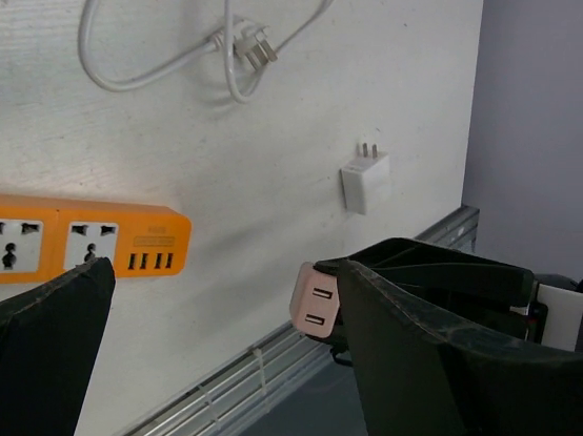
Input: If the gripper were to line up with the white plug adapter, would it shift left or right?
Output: right
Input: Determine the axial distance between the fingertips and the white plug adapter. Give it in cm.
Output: around 24.7 cm
